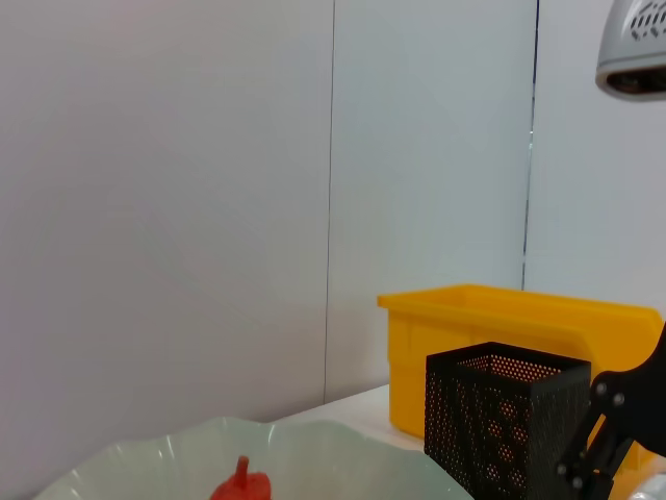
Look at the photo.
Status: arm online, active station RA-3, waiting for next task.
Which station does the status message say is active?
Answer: The active station is RA-3.
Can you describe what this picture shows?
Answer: A black mesh holder stands in front of a yellow plastic bin, with a pale dish with a wavy rim and a red object in the foreground and parts of a gripper at the right edge.
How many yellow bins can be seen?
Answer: One
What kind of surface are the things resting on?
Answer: A white surface
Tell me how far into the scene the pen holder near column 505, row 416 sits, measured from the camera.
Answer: 35.1 centimetres.
